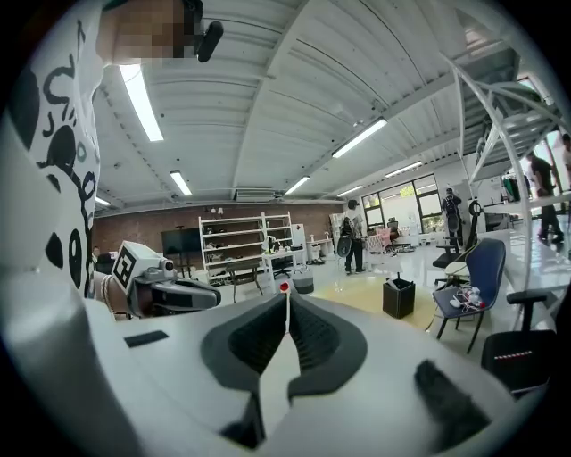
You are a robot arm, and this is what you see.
Question: I'm trying to figure out how much farther back the surface at (276, 142) is than the surface at (195, 304). Any idea, in centimetres? Leave out the unit.
Answer: 233

Question: How far back from the lens is the surface at (221, 221), in centimetres? Leave out the unit.
Answer: 419

Question: Depth-wise, which is further back, the surface at (203, 251) or the surface at (331, 240)?
Answer: surface at (331, 240)

Question: Check if the surface at (365, 224) is closer to camera than the surface at (191, 213). True or false?
Answer: False.

Question: What's the as-the-crow-flies distance from the surface at (195, 304) to the surface at (331, 240), in centimetres? Leave out the unit.
Answer: 573

Question: So how far is the surface at (191, 213) from the surface at (221, 221), in centimetres? Leave out the unit.
Answer: 128

